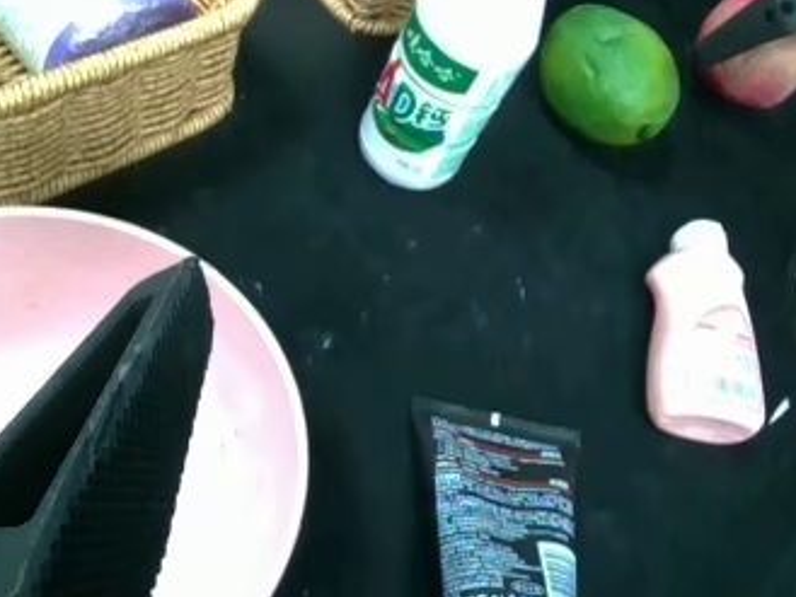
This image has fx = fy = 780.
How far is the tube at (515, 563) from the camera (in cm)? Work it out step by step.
Real size ~ 5.1 cm
Edge pixels: (439, 563), (577, 563)
Apparent size = 577 - 439 = 138 px
Depth = focal length * real size / apparent size = 780 * 5.1 / 138 = 28.8 cm
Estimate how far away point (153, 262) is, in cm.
23.9
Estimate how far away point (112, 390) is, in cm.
8.3
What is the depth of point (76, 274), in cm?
24.5
